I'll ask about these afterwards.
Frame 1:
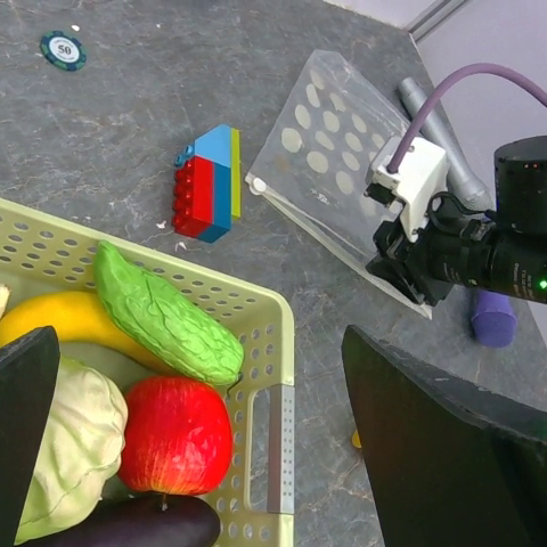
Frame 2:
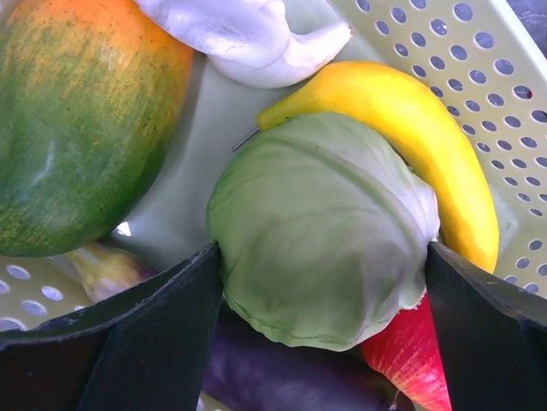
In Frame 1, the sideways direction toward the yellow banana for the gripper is left.
